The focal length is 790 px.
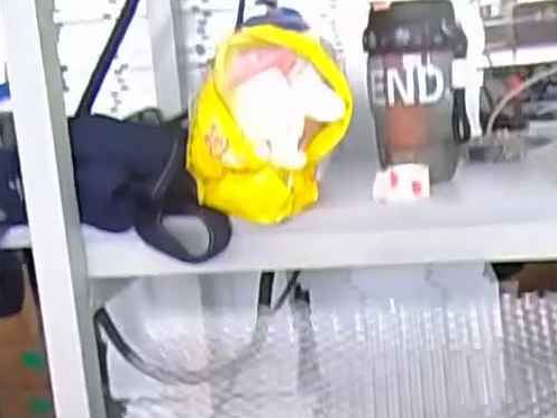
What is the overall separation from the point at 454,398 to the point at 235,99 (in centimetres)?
60.0

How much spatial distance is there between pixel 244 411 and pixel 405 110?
1.649ft

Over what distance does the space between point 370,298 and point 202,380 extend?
24.6 cm

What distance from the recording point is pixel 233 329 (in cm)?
102.3

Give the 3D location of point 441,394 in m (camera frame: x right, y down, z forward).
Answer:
(0.212, 0.241, 1.016)

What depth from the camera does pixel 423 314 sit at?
1.042 meters

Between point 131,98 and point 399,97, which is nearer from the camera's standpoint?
point 399,97

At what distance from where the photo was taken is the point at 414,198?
62.0 centimetres

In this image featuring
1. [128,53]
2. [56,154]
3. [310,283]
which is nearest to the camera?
[56,154]

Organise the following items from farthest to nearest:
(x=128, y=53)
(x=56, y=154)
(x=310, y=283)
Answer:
(x=310, y=283) > (x=128, y=53) > (x=56, y=154)

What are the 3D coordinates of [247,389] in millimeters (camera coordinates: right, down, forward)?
(-40, 234, 1024)

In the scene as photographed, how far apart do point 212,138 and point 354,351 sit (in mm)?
538

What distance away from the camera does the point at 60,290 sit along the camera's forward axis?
63.2 cm

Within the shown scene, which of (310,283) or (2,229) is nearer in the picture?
(2,229)

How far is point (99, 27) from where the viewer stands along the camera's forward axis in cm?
94.3

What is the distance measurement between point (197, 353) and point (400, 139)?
1.479ft

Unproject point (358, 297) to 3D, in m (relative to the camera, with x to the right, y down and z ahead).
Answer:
(0.108, 0.119, 1.056)

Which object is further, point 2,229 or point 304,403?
point 304,403

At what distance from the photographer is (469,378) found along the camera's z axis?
1.007 meters

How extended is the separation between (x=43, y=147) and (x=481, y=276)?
2.040 ft

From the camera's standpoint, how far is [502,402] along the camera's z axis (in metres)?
0.972

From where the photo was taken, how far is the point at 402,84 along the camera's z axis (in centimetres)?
66.3

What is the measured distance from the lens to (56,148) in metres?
0.619
